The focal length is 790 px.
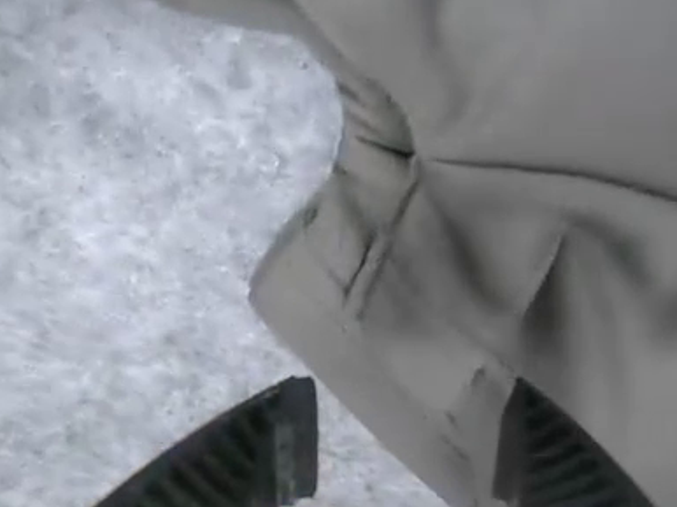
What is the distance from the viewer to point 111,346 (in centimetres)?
16.8

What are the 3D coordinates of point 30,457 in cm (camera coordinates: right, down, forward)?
(-6.9, 4.6, 18.1)

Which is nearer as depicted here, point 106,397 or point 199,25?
point 199,25

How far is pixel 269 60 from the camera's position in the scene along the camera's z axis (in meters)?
0.14

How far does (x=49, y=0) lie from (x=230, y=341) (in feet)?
0.24

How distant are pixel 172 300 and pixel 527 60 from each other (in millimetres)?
83

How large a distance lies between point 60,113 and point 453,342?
0.09 meters

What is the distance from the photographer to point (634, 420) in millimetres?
167

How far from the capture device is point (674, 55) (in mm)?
132

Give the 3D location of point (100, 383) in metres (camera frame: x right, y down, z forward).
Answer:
(-0.051, 0.028, 0.172)

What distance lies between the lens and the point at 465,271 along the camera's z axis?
0.15m

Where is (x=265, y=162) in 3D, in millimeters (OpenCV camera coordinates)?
(-13, -17, 146)

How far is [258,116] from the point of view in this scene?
14.2cm

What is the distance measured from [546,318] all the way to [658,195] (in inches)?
1.25

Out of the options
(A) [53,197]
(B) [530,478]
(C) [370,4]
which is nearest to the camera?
(B) [530,478]

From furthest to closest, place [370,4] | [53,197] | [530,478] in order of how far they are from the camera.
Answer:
[53,197] > [370,4] > [530,478]

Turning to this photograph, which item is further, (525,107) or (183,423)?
(183,423)

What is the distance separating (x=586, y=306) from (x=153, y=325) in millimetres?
88

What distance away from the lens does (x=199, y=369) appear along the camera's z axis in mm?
170

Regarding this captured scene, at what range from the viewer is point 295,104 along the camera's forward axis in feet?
0.46

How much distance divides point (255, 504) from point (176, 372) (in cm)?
6.7

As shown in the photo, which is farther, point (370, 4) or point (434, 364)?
point (434, 364)

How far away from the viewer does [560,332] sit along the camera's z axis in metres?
0.16
